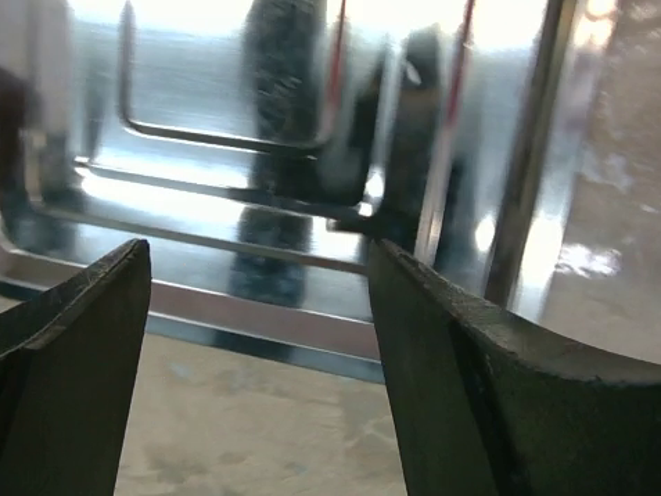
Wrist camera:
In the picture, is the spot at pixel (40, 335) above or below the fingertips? Below
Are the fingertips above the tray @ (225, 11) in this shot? No
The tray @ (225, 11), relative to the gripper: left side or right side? Left
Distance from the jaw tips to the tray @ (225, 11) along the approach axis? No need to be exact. 10 cm
